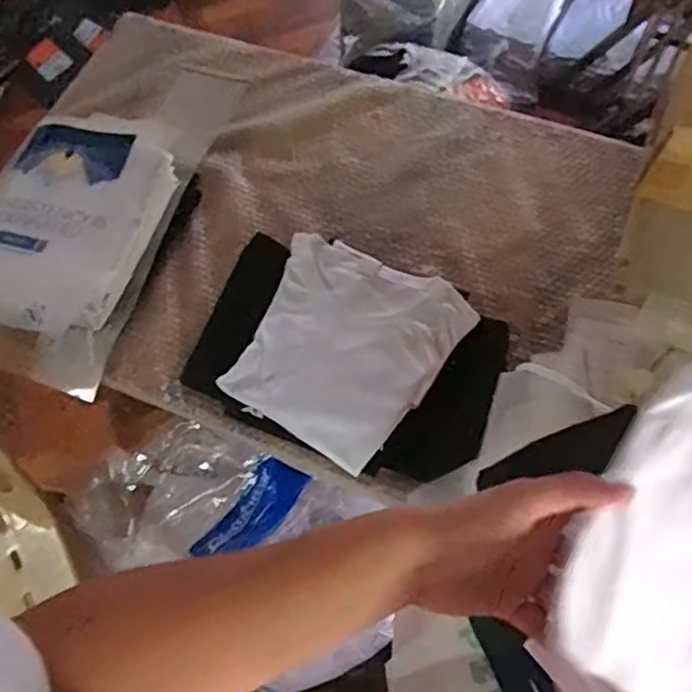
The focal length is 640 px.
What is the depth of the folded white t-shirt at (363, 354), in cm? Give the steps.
Endpoints: (438, 276), (323, 455)
Real span ~ 26.6 cm
Span in pixels = sqrt((438 - 323)**2 + (455 - 276)**2) = 213 px
Distance from the camera = focal length * real span / span in pixels = 640 * 26.6 / 213 = 79.9 cm
